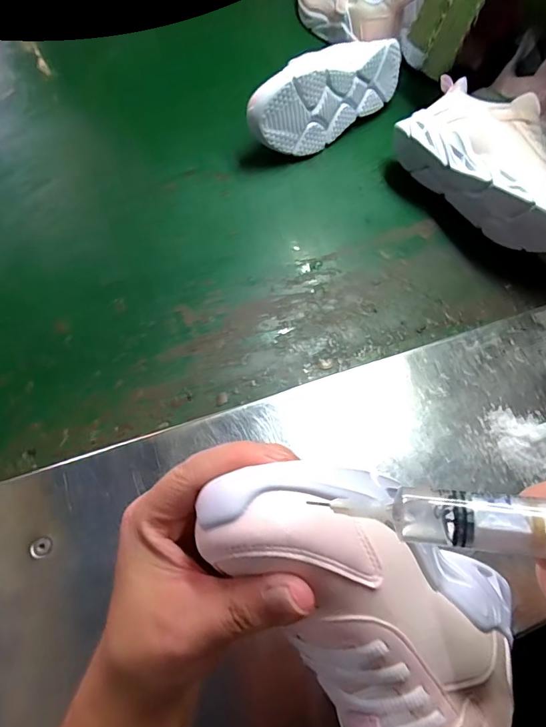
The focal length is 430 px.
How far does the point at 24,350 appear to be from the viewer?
0.409m

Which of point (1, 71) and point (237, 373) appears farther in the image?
point (1, 71)

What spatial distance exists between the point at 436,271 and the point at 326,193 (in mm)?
164

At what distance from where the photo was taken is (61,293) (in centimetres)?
43.9

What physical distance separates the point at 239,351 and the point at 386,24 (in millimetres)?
491

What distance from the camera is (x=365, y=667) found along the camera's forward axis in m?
0.170

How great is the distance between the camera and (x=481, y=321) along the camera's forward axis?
1.487ft

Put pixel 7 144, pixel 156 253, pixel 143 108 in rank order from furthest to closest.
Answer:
pixel 143 108 > pixel 7 144 > pixel 156 253

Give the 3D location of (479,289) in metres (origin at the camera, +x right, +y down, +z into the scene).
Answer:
(0.228, -0.082, 0.471)

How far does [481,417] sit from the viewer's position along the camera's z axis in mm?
382

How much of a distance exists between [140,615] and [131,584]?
0.014 meters

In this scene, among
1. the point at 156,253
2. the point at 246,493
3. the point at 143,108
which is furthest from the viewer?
the point at 143,108

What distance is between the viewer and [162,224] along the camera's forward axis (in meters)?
0.490

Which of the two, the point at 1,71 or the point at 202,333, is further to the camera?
the point at 1,71

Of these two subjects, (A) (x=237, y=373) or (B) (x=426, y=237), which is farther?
(B) (x=426, y=237)

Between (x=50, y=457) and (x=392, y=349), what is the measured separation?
336 millimetres

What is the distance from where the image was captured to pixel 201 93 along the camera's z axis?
0.592 m

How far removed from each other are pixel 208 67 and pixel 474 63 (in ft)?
1.211

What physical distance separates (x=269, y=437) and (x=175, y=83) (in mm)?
517

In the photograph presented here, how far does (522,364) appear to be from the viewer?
1.327ft

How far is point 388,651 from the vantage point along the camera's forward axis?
168mm

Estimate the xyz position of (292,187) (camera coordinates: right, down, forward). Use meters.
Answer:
(0.024, -0.217, 0.526)

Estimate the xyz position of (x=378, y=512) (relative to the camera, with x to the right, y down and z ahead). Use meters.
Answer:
(0.033, 0.047, 0.135)
